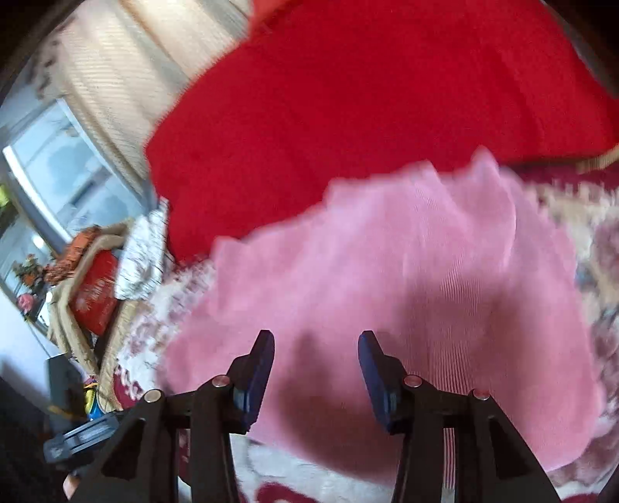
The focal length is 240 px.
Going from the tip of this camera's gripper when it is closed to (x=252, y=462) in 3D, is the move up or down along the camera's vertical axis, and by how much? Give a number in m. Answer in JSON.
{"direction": "down", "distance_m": 0.120}

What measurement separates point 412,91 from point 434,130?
0.08m

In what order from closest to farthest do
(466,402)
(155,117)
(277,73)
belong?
(466,402), (277,73), (155,117)

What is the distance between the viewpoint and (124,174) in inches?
35.96

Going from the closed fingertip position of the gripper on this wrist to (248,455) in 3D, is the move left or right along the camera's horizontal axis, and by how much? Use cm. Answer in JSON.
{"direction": "left", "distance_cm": 5.7}

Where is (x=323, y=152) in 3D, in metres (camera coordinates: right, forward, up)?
(0.016, 0.388, 0.215)

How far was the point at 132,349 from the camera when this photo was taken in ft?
1.47

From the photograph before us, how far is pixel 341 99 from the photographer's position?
0.34 meters

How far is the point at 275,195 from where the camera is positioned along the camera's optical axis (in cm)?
45.9

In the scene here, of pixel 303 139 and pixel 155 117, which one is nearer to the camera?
pixel 303 139

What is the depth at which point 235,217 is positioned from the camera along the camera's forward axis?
0.53 metres

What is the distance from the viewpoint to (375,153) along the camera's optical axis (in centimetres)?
34.3

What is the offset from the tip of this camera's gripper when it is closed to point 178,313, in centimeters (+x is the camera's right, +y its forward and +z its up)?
(-27.1, 28.4, -4.6)

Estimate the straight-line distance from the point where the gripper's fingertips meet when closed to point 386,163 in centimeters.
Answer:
31.9

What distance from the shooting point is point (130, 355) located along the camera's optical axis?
0.43 metres

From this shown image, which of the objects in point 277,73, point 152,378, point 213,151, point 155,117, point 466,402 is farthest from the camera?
point 155,117

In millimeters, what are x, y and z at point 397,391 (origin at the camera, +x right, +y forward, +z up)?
(29, 73, -42)

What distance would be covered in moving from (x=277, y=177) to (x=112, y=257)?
0.73m

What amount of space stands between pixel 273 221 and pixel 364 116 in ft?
0.90

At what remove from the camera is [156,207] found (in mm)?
883

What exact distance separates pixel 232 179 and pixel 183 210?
243 mm

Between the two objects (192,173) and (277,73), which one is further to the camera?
(192,173)

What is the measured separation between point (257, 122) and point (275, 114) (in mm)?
49

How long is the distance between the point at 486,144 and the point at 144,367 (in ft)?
2.35

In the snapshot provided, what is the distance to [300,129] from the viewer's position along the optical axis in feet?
1.29

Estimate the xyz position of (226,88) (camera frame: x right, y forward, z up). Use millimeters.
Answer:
(-218, 432, 460)
